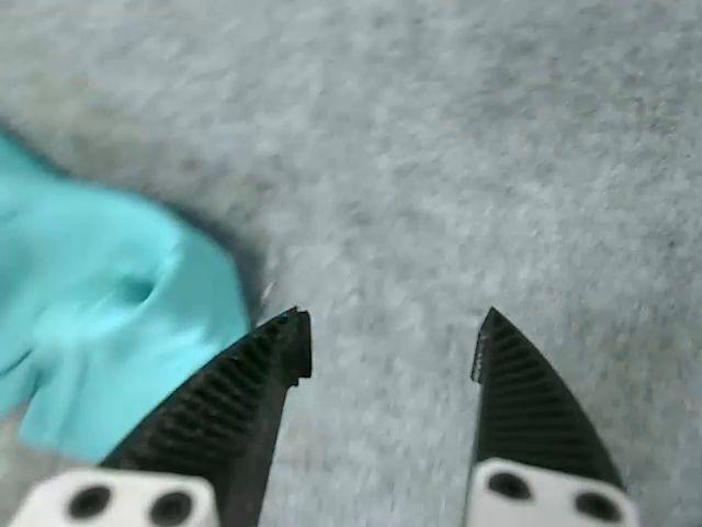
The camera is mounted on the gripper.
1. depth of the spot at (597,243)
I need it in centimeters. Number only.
19.0
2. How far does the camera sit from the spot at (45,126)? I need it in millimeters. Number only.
187
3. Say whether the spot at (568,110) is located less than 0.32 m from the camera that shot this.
Yes.
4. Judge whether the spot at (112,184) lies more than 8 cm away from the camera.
Yes.
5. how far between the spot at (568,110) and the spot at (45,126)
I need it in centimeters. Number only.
19.2
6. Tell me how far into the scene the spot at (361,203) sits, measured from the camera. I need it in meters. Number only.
0.190
